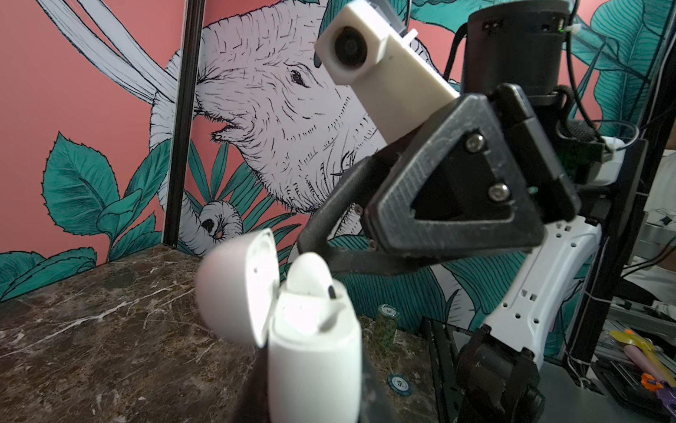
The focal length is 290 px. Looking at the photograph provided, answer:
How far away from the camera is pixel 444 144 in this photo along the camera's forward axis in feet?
0.382

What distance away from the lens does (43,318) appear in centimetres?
44.1

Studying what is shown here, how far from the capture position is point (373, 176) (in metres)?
0.171

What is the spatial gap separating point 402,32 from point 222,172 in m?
0.727

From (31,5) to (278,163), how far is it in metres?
0.530

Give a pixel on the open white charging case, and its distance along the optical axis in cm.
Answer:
[313,364], 5.9 cm

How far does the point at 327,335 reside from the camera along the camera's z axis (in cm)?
6.4

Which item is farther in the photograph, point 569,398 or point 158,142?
point 158,142

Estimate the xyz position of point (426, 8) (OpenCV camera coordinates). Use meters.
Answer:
(0.193, -0.418, 0.633)

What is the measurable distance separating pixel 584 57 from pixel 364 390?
2.558 ft

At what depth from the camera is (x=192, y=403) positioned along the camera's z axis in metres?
0.387

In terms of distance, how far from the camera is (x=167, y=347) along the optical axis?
1.503ft

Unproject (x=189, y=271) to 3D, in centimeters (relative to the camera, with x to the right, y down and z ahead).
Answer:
(-35.7, 13.2, 67.9)

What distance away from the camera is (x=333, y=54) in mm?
159

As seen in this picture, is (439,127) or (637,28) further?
(637,28)

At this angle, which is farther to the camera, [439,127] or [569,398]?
[569,398]

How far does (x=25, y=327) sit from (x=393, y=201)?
2.020 feet

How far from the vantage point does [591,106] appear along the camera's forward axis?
0.615 metres
